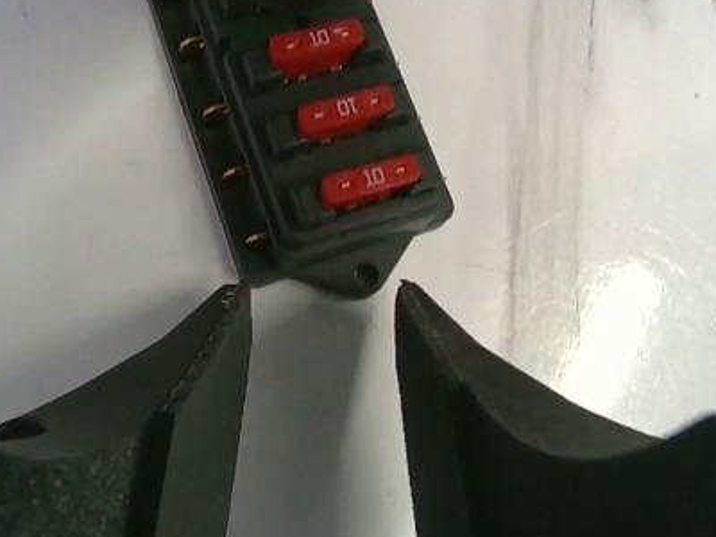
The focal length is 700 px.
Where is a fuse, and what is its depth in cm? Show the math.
Position in the image: (367, 183)
Opposite edges: (321, 197), (419, 169)
Size in the image = √((419 − 321)² + (197 − 169)²) = 102 px
Physical size ≈ 2.3 cm
Distance = focal length × physical size ÷ size in the image = 700 × 2.3 ÷ 102 = 15.8 cm
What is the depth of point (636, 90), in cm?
19.3
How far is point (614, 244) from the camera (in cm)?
18.1
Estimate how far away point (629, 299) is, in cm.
17.8
